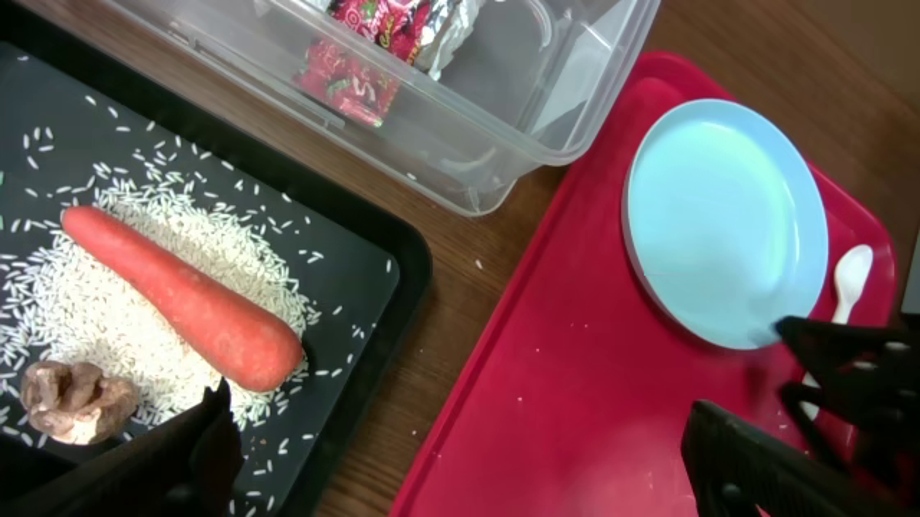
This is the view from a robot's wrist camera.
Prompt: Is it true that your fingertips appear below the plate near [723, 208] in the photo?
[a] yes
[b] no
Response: [a]

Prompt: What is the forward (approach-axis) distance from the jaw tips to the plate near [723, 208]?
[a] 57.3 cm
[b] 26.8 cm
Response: [b]

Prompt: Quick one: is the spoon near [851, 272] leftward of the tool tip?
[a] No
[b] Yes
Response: [a]

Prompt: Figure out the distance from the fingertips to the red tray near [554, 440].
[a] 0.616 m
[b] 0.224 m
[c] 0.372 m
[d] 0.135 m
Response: [b]

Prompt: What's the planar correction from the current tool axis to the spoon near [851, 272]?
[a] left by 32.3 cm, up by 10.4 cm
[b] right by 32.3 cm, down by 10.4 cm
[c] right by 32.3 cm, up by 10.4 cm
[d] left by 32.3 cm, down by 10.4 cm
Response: [b]

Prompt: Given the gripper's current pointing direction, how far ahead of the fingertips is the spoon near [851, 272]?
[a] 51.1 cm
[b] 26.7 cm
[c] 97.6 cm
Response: [b]

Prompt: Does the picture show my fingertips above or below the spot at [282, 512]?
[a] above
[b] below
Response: [a]

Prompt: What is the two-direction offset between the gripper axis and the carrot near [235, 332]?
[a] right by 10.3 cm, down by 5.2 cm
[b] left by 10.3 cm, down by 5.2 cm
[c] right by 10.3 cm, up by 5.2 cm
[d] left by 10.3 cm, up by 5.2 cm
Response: [b]

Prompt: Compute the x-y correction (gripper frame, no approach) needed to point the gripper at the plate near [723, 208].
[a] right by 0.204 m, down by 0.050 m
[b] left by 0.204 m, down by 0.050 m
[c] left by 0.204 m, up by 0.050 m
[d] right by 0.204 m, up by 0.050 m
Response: [a]

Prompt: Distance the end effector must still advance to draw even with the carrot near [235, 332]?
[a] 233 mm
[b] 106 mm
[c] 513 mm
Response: [b]

